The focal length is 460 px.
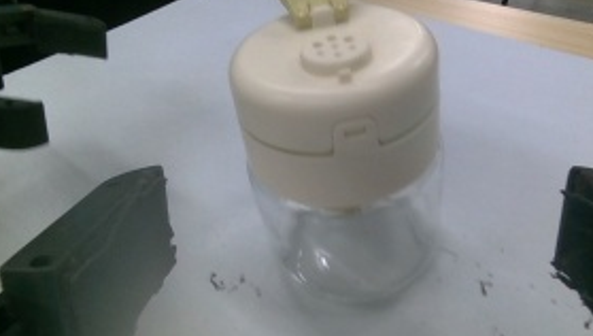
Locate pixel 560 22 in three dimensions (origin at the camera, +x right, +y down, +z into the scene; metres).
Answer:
(0.250, -0.138, 0.420)

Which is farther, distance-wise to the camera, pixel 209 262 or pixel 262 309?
pixel 209 262

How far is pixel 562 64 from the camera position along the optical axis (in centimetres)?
33.1

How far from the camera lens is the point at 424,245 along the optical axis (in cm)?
23.2

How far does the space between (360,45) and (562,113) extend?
0.205 m

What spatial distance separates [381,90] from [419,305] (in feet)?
0.370

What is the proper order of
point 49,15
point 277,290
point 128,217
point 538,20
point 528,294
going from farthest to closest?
point 538,20
point 49,15
point 277,290
point 528,294
point 128,217

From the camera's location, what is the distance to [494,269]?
8.48 inches

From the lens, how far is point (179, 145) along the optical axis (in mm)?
332

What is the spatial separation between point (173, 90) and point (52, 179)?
0.390ft

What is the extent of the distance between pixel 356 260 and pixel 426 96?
0.081 meters

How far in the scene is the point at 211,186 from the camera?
294mm

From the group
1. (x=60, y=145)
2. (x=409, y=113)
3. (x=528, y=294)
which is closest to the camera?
(x=409, y=113)

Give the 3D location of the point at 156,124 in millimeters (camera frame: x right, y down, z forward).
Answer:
(-106, -33, 357)

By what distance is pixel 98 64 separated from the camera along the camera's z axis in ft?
1.498

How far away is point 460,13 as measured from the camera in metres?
0.466

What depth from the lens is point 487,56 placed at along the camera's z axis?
0.355m

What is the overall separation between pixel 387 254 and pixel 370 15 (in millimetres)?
102

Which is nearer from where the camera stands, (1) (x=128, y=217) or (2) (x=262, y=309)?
(1) (x=128, y=217)

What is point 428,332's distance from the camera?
0.651ft

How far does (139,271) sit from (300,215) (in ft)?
0.341

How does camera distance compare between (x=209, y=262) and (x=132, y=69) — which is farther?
(x=132, y=69)

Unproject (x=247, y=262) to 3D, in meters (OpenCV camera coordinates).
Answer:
(-0.025, 0.049, 0.244)
